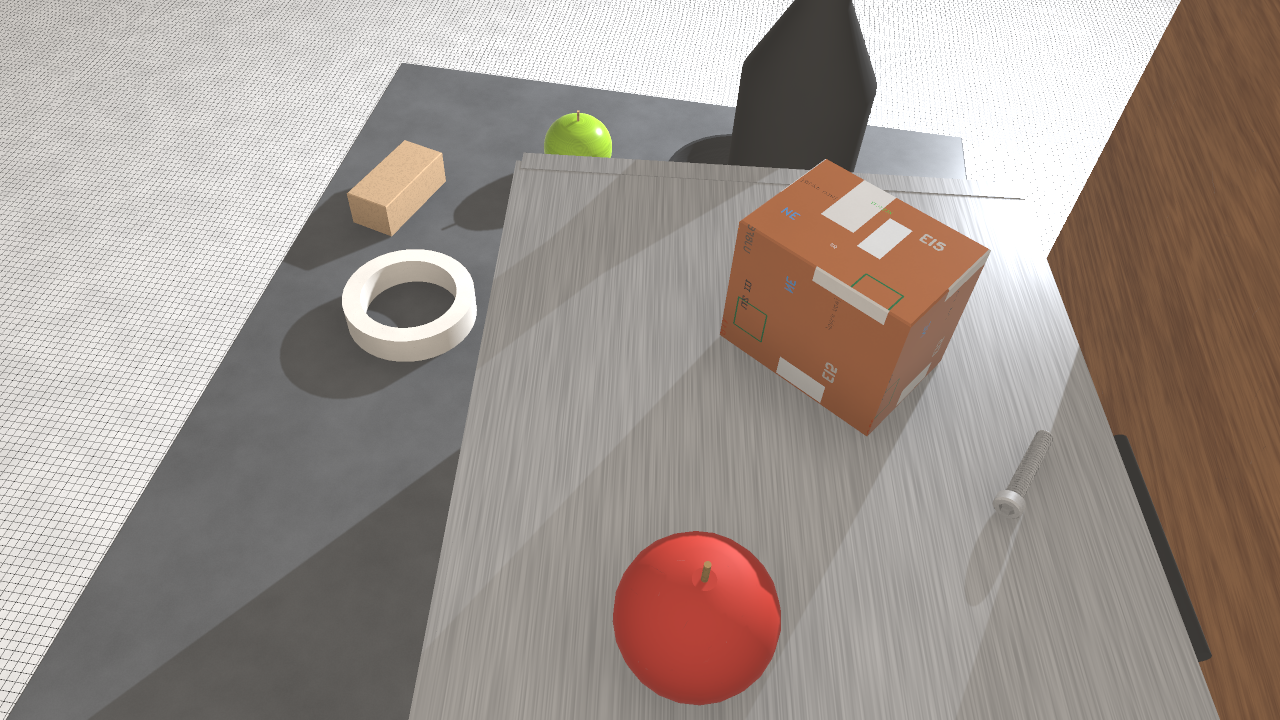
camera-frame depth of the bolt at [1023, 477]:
39.9 cm
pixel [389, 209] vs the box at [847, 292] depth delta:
42.3 cm
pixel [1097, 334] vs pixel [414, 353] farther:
pixel [1097, 334]
